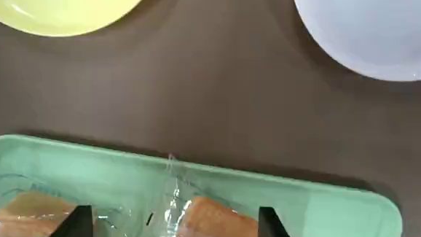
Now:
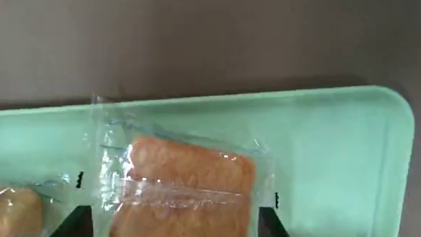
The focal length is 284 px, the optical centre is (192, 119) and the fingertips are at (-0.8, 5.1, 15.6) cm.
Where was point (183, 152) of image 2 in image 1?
[232, 217]
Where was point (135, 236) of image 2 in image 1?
out of view
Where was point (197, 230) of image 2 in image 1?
out of view
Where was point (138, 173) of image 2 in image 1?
[197, 225]
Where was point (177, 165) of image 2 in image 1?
[226, 226]
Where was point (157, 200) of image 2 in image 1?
out of view
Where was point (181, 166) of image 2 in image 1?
[229, 227]
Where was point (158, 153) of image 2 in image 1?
[214, 213]
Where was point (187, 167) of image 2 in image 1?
[233, 229]
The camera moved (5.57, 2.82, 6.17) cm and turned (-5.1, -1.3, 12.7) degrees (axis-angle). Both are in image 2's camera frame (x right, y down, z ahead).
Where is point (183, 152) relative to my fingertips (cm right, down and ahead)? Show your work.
Match in image 1: (232, 217)
Lens distortion: small
With the camera's turn undone = (232, 217) rotated by (5.1, 1.3, -12.7) degrees = (255, 178)
Shift in x = 255 − 183 = 72 px
Pixels from centre = 255 − 192 = 63 px
Depth = (focal length × move right − pixels from centre × move ahead) / shift = (284 × 5.57 − 63 × 6.17) / 72 = (1581.88 − 388.71) / 72 = 1193.17 / 72 = 16.6 cm
Right of the camera = (x − centre x) × depth / focal length = (183 − 192) × 16.6 / 284 = -0.5 cm
Down from the camera = (y − centre y) × depth / focal length = (152 − 119) × 16.6 / 284 = 1.9 cm
Offset = (right, down, depth) − fingertips = (-0.5, 1.9, 16.6) − (-0.8, 5.1, 15.6) = (0.3, -3.2, 1.0) cm
Would closing now pinch that exact spot? no
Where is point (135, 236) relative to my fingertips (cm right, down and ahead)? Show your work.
Match in image 1: out of view, so can't triangulate
Depth by eye ≈ 15.2 cm
Right of the camera = (x − centre x) × depth / focal length = (135 − 192) × 15.2 / 284 = -3.1 cm
Down from the camera = (y − centre y) × depth / focal length = (236 − 119) × 15.2 / 284 = 6.3 cm
Offset = (right, down, depth) − fingertips = (-3.1, 6.3, 15.2) − (-0.8, 5.1, 15.6) = (-2.3, 1.2, -0.4) cm
Would closing now pinch that exact spot? maybe
